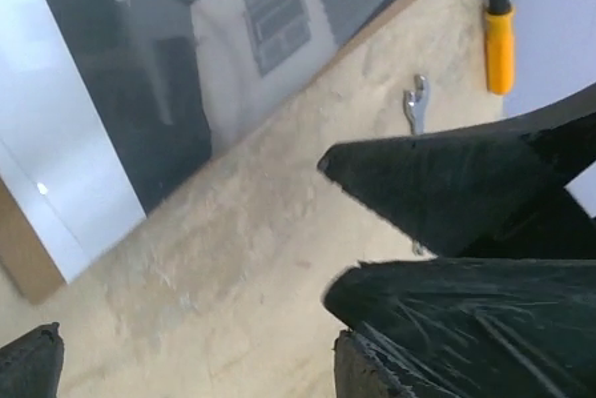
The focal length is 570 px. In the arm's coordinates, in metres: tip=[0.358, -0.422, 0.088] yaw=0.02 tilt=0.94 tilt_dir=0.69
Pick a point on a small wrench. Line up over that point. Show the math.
Small wrench: pixel (414, 100)
Going straight down, the gripper lands at: (65, 279)
Offset right in the image ≈ 0.243 m
Offset up in the image ≈ 0.047 m
Image right, in the arm's axes = (cos(yaw), sin(yaw)) = (cos(0.02), sin(0.02)) = (1.000, 0.020)
Image up, in the arm's axes = (-sin(yaw), cos(yaw)) = (-0.020, 1.000)
Move = offset right · image right + offset up · image up = 0.243 · (1.000, 0.020) + 0.047 · (-0.020, 1.000) = (0.242, 0.052) m
New position = tip + move = (0.358, -0.422) + (0.242, 0.052) = (0.600, -0.370) m
Distance to move = √(0.242² + 0.052²) = 0.248 m
Lined up before the move (within 0.02 m)? 0.248 ≥ 0.02, so no
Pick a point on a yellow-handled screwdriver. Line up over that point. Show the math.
Yellow-handled screwdriver: pixel (500, 11)
Going straight down, the gripper lands at: (65, 279)
Offset right in the image ≈ 0.334 m
Offset up in the image ≈ 0.103 m
Image right, in the arm's axes = (cos(yaw), sin(yaw)) = (cos(0.02), sin(0.02)) = (1.000, 0.020)
Image up, in the arm's axes = (-sin(yaw), cos(yaw)) = (-0.020, 1.000)
Move = offset right · image right + offset up · image up = 0.334 · (1.000, 0.020) + 0.103 · (-0.020, 1.000) = (0.332, 0.110) m
New position = tip + move = (0.358, -0.422) + (0.332, 0.110) = (0.690, -0.312) m
Distance to move = √(0.332² + 0.110²) = 0.350 m
Lined up before the move (within 0.02 m)? 0.350 ≥ 0.02, so no
